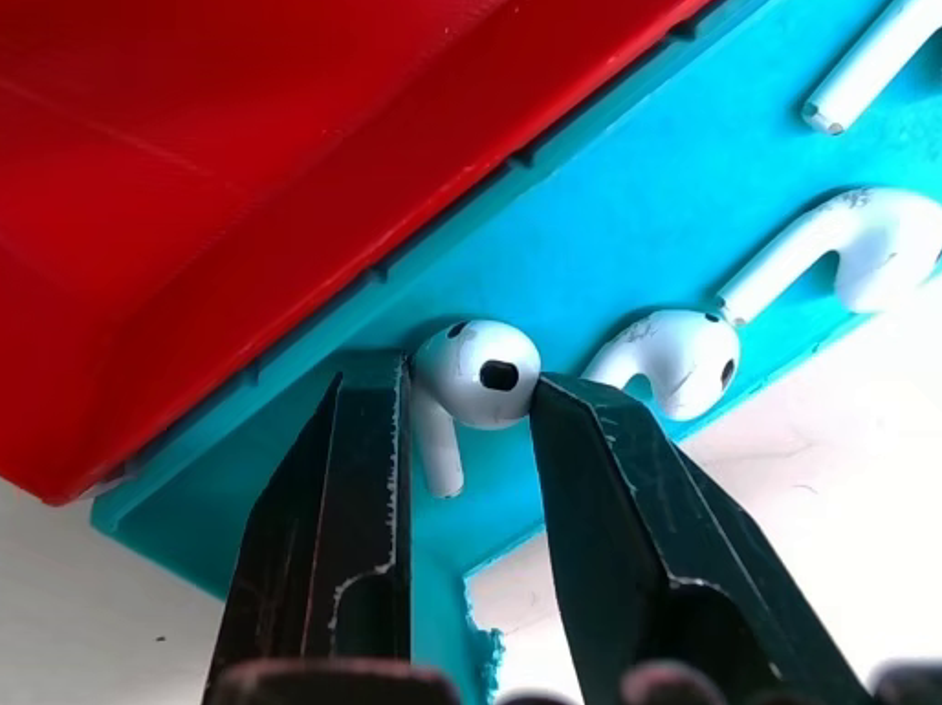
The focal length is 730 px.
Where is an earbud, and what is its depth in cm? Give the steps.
Location: (684, 350)
Endpoints: (621, 332), (729, 384)
Size in the image = √((729 - 621)² + (384 - 332)²) = 120 px
Physical size ≈ 1.6 cm
Depth = focal length × physical size / size in the image = 730 × 1.6 / 120 = 9.7 cm
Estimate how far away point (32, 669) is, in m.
0.12
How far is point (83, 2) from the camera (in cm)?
7.8
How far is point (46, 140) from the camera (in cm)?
8.4
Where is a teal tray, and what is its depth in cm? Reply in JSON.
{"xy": [633, 209], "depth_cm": 9.5}
